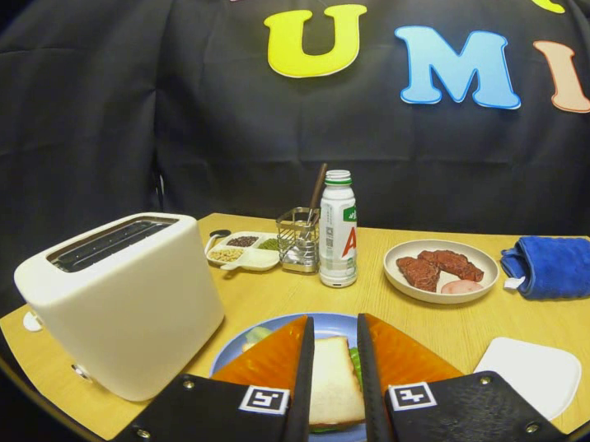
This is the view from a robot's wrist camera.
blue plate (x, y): 328,326
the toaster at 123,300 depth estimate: 7.0 inches
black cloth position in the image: 328,144
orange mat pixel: not found
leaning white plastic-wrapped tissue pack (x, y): not in view
